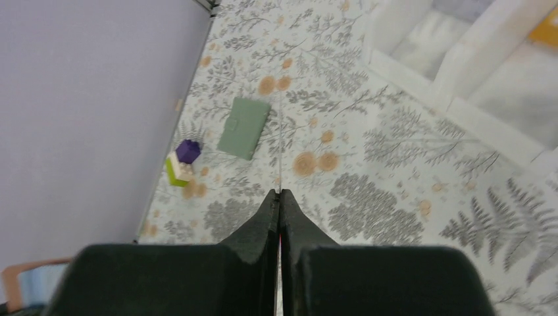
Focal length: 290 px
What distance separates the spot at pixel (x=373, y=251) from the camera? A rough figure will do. about 3 centimetres
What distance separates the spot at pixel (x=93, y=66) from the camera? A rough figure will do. about 60 centimetres
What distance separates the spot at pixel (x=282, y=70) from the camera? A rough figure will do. about 52 centimetres
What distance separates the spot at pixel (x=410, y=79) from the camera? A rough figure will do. about 33 centimetres
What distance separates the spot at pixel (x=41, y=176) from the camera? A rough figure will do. about 57 centimetres
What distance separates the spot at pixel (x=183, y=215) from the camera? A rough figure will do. about 58 centimetres
